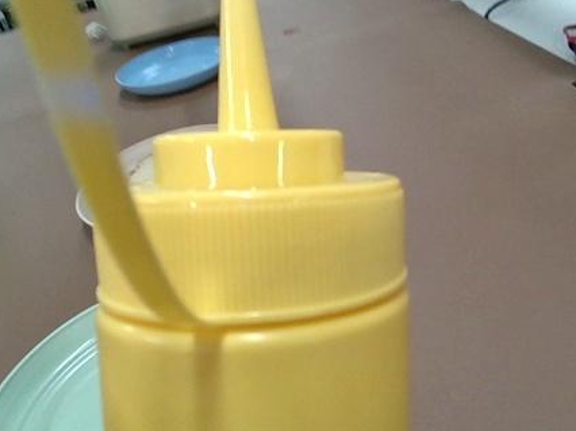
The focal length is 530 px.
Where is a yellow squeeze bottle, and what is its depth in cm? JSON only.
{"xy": [256, 414], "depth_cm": 8.0}
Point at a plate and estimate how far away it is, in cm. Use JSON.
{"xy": [177, 66], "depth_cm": 86.5}
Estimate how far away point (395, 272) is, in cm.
9.0
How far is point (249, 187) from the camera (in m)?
0.082
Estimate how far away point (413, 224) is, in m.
0.438
